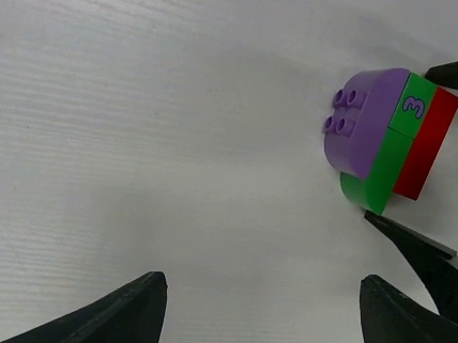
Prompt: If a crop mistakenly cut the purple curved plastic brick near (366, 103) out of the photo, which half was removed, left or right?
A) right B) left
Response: A

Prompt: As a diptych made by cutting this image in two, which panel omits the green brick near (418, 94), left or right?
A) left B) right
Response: A

